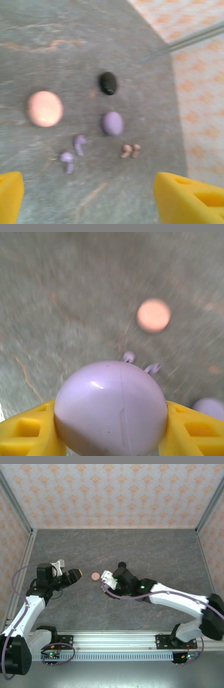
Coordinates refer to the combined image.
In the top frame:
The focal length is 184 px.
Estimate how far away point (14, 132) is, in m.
0.227
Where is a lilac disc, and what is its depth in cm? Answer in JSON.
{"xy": [112, 123], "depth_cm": 35.2}
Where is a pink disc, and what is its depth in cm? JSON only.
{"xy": [45, 108], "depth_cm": 24.3}
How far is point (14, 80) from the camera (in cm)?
23.9
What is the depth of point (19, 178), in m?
0.089
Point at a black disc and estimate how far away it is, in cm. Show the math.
Pixel: (107, 83)
Endpoints: (108, 72), (108, 94)
Size in pixels = 94 - 72 = 22 px
Physical size ≈ 4.6 cm
Depth = focal length · physical size / size in pixels = 184 · 4.6 / 22 = 38.5 cm
